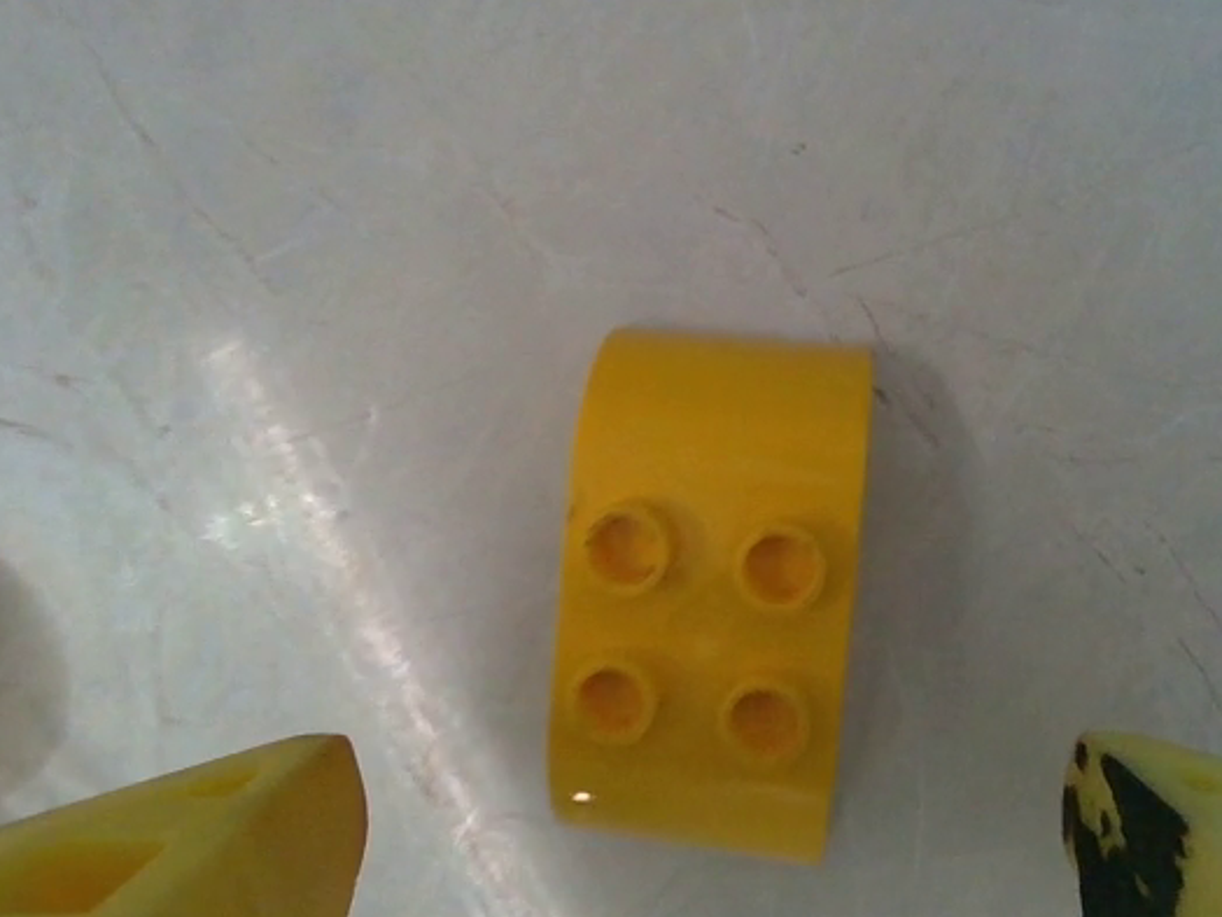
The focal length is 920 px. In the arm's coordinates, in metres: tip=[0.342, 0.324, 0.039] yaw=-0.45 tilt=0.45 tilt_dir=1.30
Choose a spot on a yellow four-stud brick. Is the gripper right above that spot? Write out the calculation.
Yellow four-stud brick: at (710, 584)
Where the gripper would land: (715, 768)
Offset right in the picture ≈ 0.000 m
Offset up in the picture ≈ 0.020 m
Picture right, in the arm's axes = (cos(yaw), sin(yaw)) = (cos(-0.45), sin(-0.45)) = (0.900, -0.435)
Picture up, in the arm's axes = (-sin(yaw), cos(yaw)) = (0.435, 0.900)
Move = offset right × picture right + offset up × picture up = 0.000 × (0.900, -0.435) + 0.020 × (0.435, 0.900) = (0.009, 0.018) m
Goal = tip + move = (0.342, 0.324) + (0.009, 0.018) = (0.351, 0.342) m
Length of the move = √(0.009² + 0.018²) = 0.02012 m
Lined up (within 0.02 m)? 0.02012 ≥ 0.02, so no
